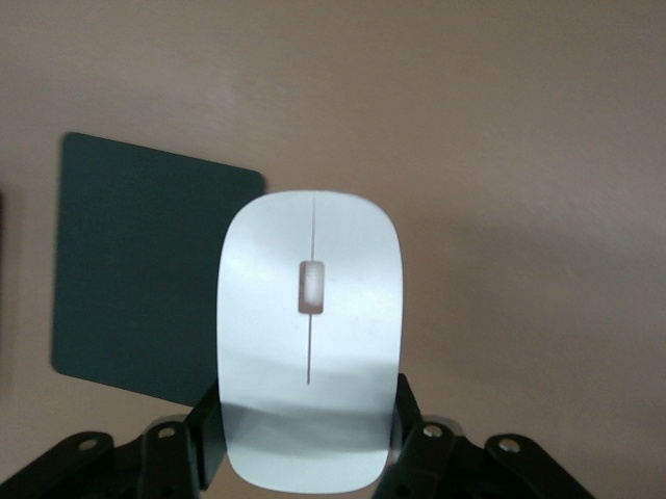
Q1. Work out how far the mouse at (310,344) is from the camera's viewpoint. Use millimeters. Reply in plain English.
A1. Measured from the camera, the mouse at (310,344) is 125 mm away.

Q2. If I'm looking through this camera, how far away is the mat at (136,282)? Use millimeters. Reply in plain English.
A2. The camera sees the mat at (136,282) at a depth of 323 mm.

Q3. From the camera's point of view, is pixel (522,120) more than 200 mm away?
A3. Yes.

